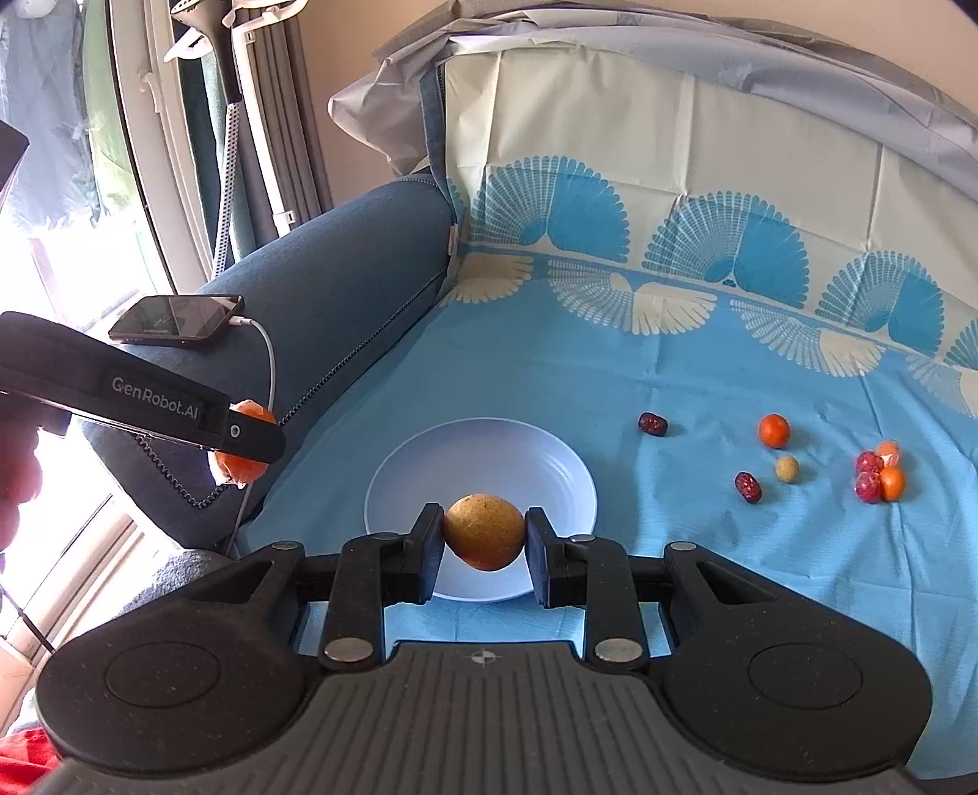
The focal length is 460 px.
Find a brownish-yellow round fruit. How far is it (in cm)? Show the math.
Location: (483, 528)
Endpoints: (454, 504), (517, 557)
Size in pixels = sqrt((517 - 454)**2 + (557 - 504)**2) = 82 px
True size ~ 2.3 cm
Distance = focal length * true size / size in pixels = 460 * 2.3 / 82 = 12.9 cm
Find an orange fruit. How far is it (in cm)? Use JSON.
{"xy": [772, 432], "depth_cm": 41.1}
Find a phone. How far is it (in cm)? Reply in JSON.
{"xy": [175, 321], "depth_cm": 37.1}
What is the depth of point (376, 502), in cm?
38.5
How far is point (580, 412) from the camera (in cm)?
48.7
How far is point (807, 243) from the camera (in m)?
0.532
